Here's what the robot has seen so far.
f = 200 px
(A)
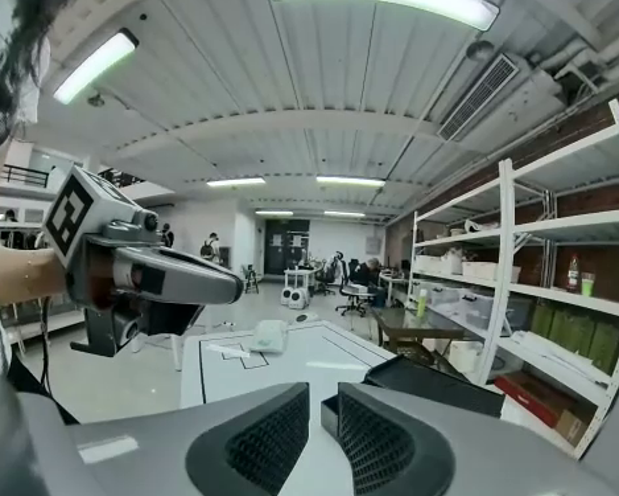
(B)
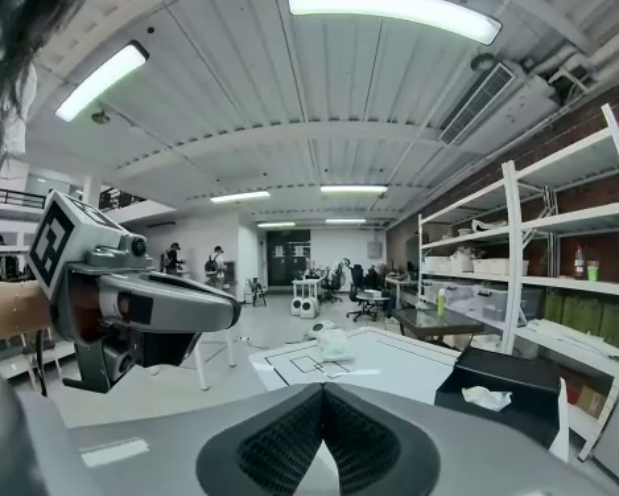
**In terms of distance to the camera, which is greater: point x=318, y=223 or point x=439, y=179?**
point x=318, y=223

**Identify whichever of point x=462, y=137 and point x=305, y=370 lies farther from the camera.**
point x=462, y=137

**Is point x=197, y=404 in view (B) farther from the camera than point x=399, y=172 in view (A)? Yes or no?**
no

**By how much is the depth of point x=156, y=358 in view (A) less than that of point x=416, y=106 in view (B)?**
0.35 meters

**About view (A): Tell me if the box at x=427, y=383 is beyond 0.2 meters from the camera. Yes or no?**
yes

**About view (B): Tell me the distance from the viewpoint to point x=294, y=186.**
~4.65 meters

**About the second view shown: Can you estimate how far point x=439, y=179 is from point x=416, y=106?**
~2.37 meters

